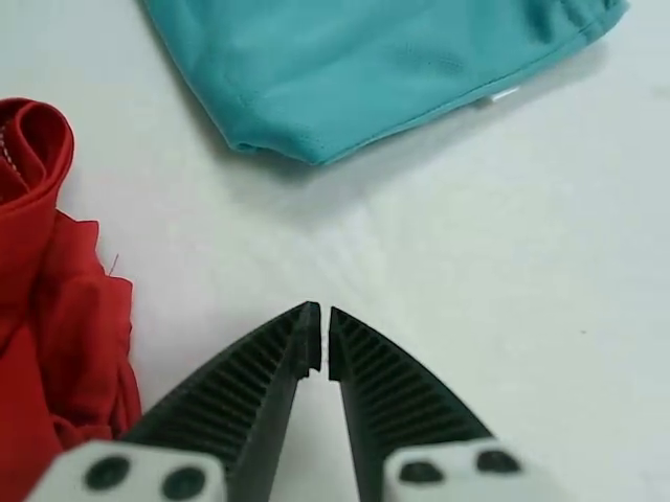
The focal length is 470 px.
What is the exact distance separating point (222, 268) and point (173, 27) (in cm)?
9.7

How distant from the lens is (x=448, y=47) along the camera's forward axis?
0.167 meters

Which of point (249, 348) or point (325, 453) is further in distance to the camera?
point (325, 453)

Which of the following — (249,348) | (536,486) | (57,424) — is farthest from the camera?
(57,424)

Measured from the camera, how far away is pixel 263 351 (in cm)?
11.1

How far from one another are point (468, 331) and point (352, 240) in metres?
0.050

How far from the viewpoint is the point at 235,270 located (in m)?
0.170

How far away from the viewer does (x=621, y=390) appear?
0.478ft

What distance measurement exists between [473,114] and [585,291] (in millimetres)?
74

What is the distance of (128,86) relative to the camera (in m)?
0.196

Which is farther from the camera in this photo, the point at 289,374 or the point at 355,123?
the point at 355,123

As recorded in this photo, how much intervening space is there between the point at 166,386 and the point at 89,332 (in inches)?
1.24

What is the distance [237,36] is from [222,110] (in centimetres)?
2.7

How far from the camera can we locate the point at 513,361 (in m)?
0.151

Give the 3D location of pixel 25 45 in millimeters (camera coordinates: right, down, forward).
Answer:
(-142, -92, 208)

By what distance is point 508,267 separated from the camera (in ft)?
0.524

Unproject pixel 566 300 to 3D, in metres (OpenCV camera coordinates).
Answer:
(0.072, 0.016, 0.155)

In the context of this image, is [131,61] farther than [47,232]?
Yes

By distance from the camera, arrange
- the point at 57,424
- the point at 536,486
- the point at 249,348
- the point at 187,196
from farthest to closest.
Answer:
the point at 187,196 > the point at 57,424 > the point at 249,348 > the point at 536,486

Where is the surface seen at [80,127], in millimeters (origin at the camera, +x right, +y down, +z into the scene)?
(-108, -51, 193)

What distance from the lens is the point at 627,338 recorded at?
150 millimetres

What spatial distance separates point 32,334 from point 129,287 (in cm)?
3.3

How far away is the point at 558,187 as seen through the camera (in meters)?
0.166
